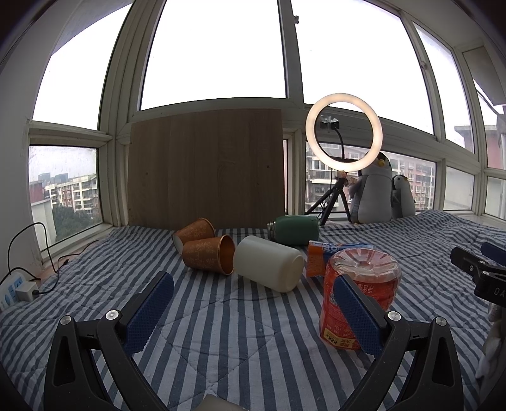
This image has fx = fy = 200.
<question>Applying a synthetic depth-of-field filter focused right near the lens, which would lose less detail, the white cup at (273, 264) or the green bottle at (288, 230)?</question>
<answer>the white cup</answer>
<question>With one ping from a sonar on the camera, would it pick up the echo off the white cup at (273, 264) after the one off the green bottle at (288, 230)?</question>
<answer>no</answer>
